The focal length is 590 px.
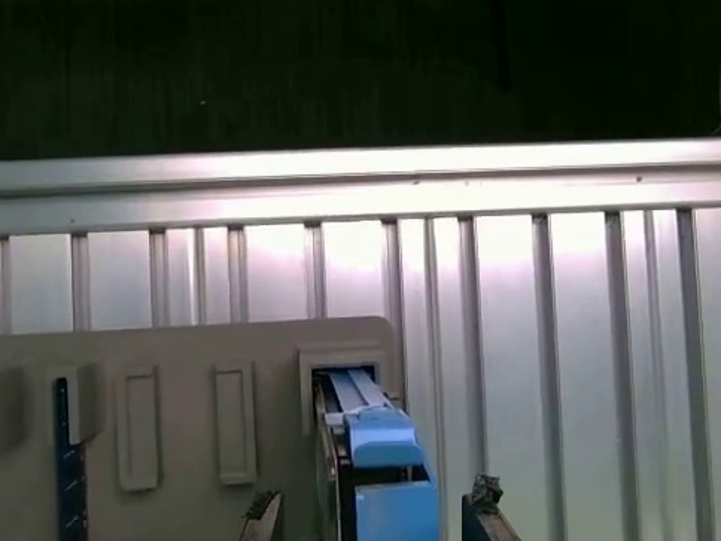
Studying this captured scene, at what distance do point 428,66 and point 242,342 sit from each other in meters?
0.989

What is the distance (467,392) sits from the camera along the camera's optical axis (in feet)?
1.008

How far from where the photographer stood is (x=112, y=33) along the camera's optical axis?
3.607ft

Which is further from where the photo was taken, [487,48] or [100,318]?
[487,48]

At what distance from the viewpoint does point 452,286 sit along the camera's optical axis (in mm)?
309

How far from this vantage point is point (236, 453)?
0.280m

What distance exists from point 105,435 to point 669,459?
289mm

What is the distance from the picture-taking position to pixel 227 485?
0.284 metres

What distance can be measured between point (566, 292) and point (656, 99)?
1.078 meters

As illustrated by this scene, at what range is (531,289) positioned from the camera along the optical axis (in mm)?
312

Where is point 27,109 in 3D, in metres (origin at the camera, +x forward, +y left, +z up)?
(1.086, 0.634, 0.306)

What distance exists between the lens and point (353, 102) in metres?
1.140

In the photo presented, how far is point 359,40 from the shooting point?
45.02 inches

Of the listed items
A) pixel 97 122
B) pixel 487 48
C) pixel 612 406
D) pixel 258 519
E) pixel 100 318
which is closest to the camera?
pixel 258 519

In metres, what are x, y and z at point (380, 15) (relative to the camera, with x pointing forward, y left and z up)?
(1.149, -0.039, 0.499)

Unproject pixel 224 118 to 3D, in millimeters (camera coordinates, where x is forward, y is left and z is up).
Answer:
(1117, 262, 291)

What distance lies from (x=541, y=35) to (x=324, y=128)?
0.479m

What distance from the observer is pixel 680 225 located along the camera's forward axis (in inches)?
12.62

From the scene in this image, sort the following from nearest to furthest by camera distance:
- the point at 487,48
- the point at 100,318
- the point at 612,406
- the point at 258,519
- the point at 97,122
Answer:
the point at 258,519, the point at 100,318, the point at 612,406, the point at 97,122, the point at 487,48

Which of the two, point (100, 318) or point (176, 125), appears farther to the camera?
point (176, 125)

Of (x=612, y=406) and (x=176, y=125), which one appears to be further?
(x=176, y=125)

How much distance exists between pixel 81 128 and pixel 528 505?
3.522ft

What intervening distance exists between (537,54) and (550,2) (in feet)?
0.371
